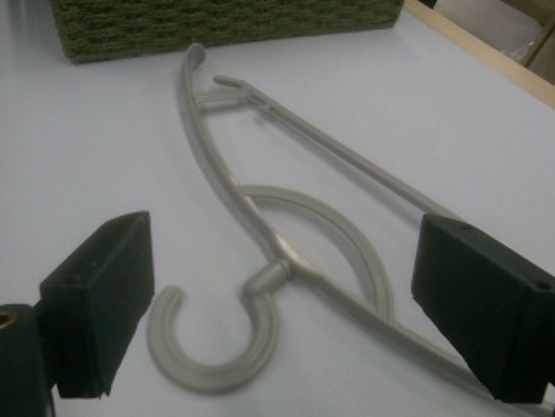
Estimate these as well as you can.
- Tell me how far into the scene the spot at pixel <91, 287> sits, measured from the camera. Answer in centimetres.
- 6.5 centimeters
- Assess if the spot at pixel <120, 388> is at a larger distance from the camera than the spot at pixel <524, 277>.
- yes
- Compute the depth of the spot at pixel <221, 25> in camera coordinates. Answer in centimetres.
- 36.0 centimeters
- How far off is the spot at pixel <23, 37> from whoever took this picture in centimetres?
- 33.9 centimeters
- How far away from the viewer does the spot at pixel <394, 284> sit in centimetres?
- 22.4 centimeters
